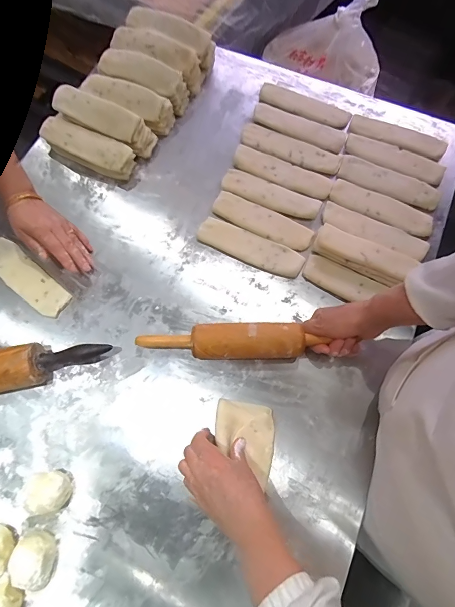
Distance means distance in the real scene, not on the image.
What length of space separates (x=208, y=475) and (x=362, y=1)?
1055 millimetres

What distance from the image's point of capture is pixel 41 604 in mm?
434

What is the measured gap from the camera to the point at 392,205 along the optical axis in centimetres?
61.8

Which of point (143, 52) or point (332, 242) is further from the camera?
point (143, 52)

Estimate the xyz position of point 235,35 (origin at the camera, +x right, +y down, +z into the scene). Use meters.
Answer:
(0.020, -0.688, 0.845)

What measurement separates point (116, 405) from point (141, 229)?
314mm

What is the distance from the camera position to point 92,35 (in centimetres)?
121.1

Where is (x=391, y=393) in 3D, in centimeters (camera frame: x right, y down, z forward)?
(20.0, 11.0, 40.3)

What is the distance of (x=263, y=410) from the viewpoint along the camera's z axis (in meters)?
0.500

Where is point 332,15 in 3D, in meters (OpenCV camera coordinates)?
(0.258, -0.705, 0.805)

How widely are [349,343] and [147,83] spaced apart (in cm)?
62.1

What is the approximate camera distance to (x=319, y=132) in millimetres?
676

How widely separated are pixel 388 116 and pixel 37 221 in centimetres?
71.2

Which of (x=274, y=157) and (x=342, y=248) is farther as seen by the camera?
(x=274, y=157)

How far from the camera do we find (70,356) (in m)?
0.499

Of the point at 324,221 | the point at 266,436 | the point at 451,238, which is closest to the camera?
the point at 266,436

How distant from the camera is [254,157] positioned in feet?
2.129

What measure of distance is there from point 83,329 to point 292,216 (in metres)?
0.420

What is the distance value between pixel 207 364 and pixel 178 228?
264 millimetres

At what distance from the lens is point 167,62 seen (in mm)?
678

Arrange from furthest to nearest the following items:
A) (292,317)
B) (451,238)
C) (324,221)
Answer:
1. (451,238)
2. (324,221)
3. (292,317)

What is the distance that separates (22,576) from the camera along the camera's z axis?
1.340 ft
